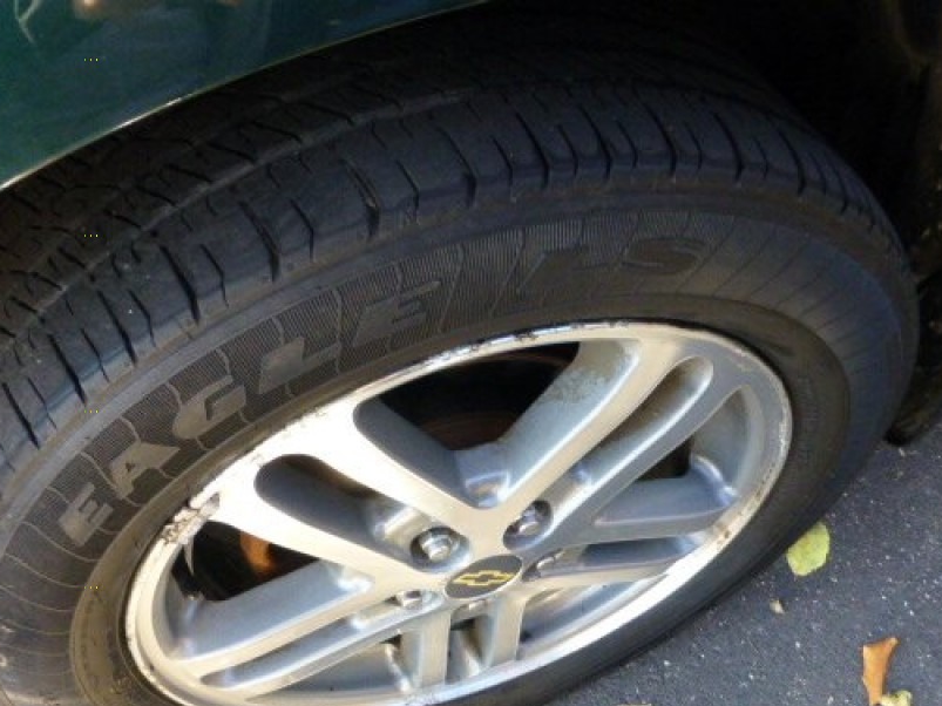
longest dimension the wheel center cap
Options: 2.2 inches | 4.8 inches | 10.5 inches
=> 2.2 inches
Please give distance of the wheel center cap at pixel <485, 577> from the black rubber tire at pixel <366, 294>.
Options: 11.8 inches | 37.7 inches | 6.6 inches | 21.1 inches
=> 11.8 inches
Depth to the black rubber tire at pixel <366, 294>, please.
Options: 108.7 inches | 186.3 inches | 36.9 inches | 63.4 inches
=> 36.9 inches
